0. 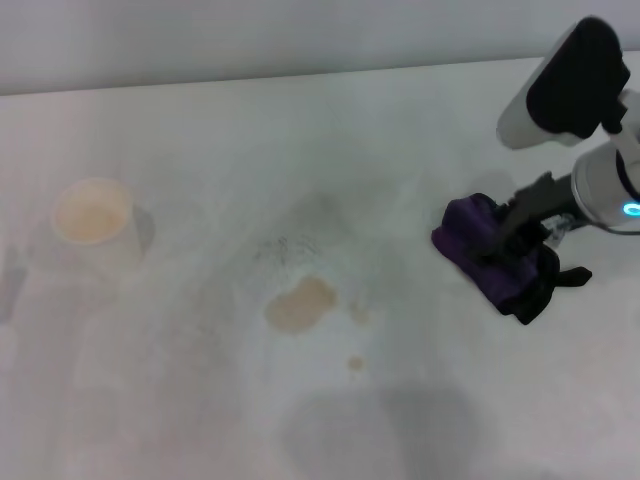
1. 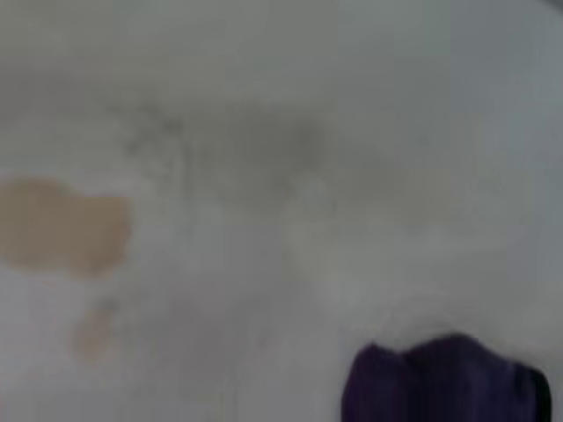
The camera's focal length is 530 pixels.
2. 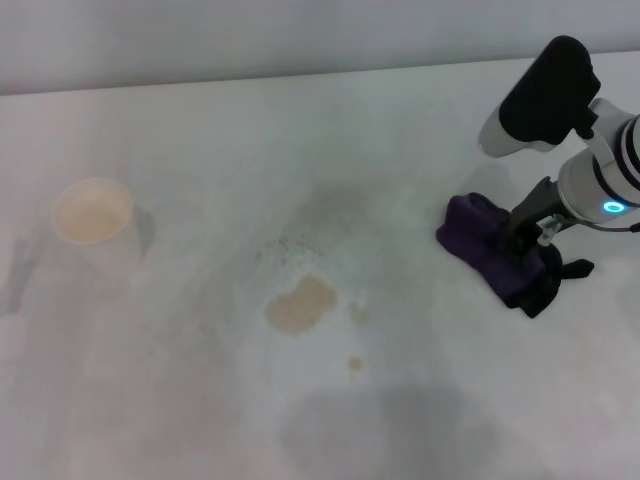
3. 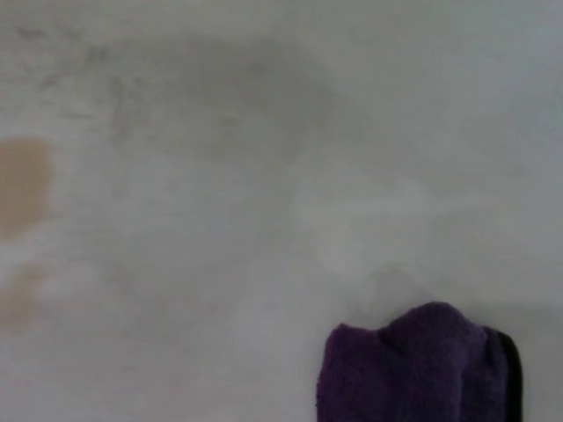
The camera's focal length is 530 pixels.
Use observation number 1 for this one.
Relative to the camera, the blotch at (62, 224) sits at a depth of 26.8 cm.
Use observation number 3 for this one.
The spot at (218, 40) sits 26.4 cm from the camera.
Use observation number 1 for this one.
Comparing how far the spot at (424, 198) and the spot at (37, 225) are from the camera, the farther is the spot at (424, 198).
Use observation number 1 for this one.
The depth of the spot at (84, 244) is 26.9 cm.
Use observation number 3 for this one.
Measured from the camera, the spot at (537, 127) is 28.4 cm away.
